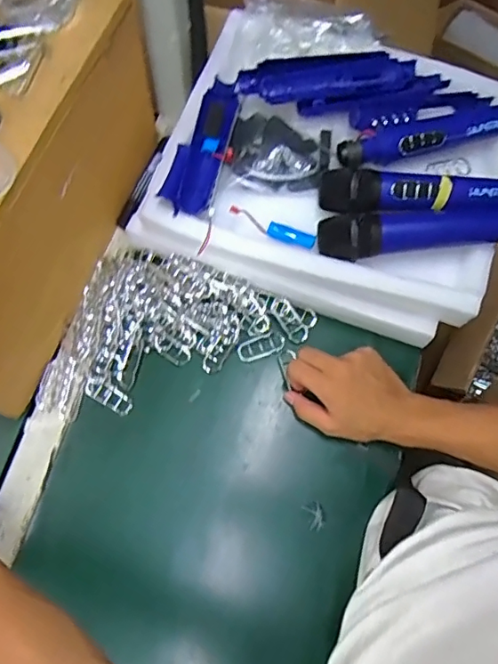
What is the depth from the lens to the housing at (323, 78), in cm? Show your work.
Edge pixels: (235, 87), (413, 68)
True size across the view ≈ 19.6 cm
Size in pixels = sqrt((413 - 235)^2 + (87 - 68)^2) = 179 px
Focal length ≈ 520 px
Distance from the camera = focal length * true size / size in pixels = 520 * 19.6 / 179 = 56.9 cm
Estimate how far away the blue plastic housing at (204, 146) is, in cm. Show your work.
Edge pixels: (231, 85), (175, 215)
True size across the view ≈ 15.0 cm
Size in pixels = sqrt((231 - 175)^2 + (215 - 85)^2) = 142 px
Distance from the camera = focal length * true size / size in pixels = 520 * 15.0 / 142 = 54.9 cm
